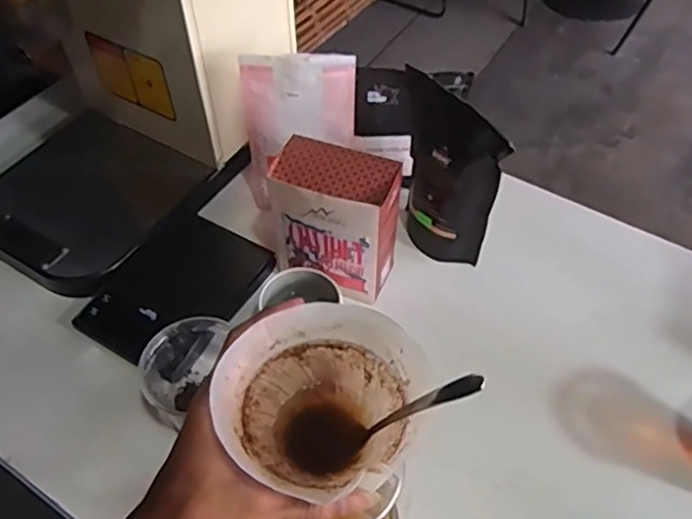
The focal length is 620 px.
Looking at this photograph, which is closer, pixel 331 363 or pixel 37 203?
pixel 331 363

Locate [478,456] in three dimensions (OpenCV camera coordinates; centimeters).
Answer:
(12.3, 18.3, 56.7)

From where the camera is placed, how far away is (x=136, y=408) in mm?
588

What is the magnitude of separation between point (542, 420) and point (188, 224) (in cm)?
42.5

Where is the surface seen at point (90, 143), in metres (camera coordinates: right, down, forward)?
(-0.313, -0.141, 0.768)

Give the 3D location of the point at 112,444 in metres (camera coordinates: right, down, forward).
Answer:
(-0.220, 0.174, 0.571)

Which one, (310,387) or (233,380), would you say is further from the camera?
(310,387)

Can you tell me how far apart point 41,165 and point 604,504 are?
0.706m

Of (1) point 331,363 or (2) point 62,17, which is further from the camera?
(2) point 62,17

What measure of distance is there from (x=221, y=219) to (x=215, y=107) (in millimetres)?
127

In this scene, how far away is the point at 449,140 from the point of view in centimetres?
59.1

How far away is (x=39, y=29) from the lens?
1.892ft

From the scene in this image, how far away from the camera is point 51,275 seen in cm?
64.5

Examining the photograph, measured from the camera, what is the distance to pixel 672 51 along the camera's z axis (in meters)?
2.289

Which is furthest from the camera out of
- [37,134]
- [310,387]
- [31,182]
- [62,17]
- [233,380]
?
[37,134]

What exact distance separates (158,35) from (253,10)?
10.4cm

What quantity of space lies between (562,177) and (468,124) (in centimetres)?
158.4

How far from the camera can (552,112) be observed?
7.705ft

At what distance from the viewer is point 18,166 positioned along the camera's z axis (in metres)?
0.741

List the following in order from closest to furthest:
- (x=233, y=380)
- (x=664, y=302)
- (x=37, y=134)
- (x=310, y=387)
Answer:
1. (x=233, y=380)
2. (x=310, y=387)
3. (x=664, y=302)
4. (x=37, y=134)

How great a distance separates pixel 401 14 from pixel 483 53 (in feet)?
1.189

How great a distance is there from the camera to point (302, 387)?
378mm

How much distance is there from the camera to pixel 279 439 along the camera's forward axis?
36.3 centimetres
